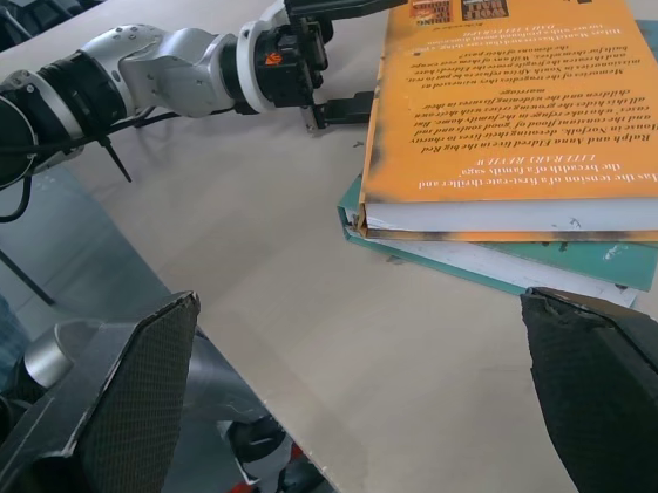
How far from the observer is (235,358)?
10.41 inches

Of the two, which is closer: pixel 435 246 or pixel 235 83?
pixel 435 246

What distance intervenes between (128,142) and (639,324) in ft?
1.46

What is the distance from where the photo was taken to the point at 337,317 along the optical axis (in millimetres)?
269

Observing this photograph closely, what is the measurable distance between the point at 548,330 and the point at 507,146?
176 mm

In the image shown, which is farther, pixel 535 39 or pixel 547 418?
pixel 535 39

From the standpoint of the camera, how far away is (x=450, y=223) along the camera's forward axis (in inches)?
9.42

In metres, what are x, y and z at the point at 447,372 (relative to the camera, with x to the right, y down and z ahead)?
(0.061, 0.065, 0.236)

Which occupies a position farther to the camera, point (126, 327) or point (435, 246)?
point (435, 246)

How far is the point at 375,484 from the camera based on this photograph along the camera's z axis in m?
0.21

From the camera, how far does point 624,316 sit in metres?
0.08

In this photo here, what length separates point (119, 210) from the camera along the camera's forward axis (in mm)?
370

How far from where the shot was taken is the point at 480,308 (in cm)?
25.5

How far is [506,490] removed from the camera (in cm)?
19.8

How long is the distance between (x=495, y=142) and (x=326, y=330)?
139mm

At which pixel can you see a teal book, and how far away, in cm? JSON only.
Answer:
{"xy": [500, 264], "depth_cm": 24.9}

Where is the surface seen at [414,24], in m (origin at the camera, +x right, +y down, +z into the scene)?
(0.062, -0.161, 0.337)

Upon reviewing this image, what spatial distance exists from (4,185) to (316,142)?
228 mm
